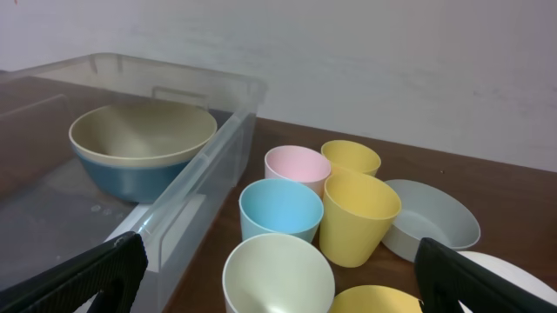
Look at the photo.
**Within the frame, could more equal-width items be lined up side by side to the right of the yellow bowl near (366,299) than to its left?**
no

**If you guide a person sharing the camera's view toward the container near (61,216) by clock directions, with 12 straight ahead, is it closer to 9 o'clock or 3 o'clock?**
9 o'clock

